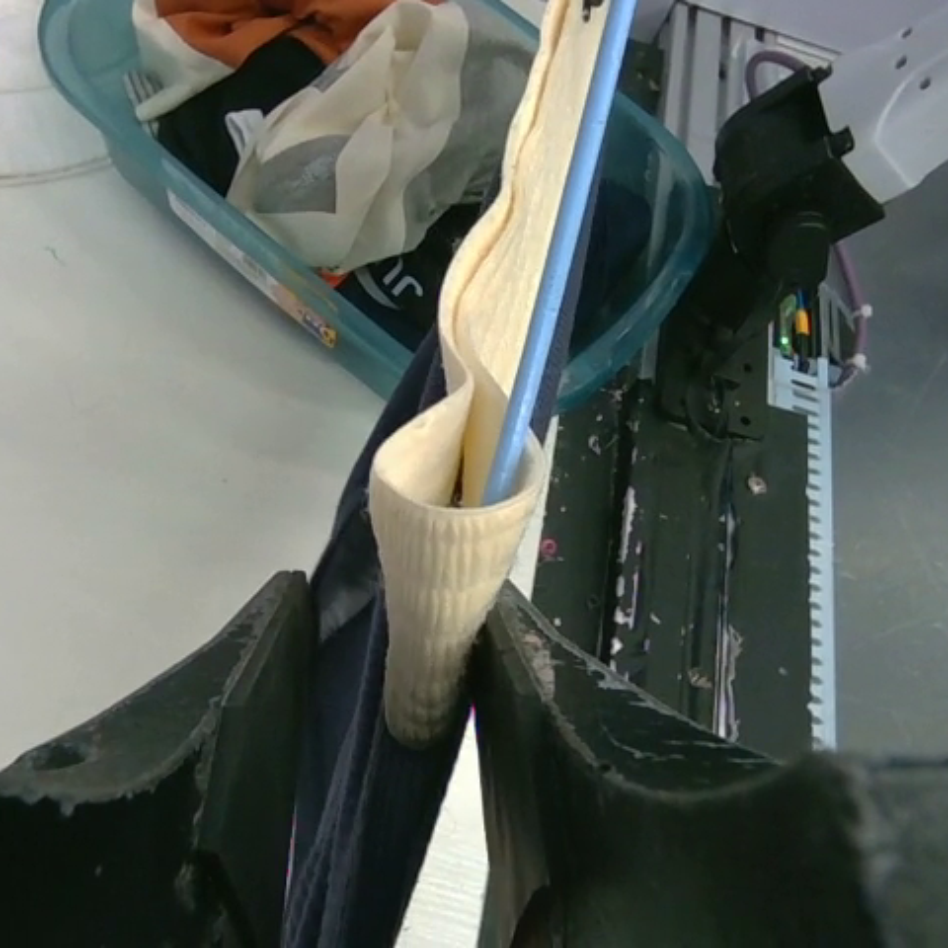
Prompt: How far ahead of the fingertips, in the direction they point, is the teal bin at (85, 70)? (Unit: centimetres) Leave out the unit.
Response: 38.3

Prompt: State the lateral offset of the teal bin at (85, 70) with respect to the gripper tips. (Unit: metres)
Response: 0.165 to the left

